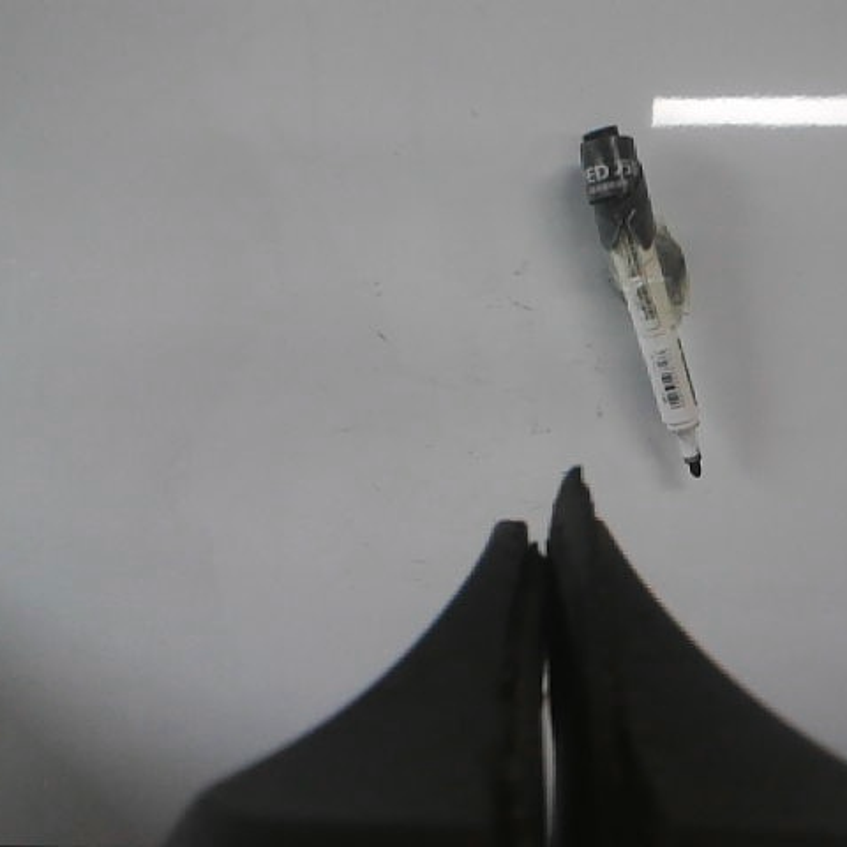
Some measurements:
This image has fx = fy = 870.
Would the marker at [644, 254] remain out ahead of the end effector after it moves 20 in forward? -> nope
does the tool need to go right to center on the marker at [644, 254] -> yep
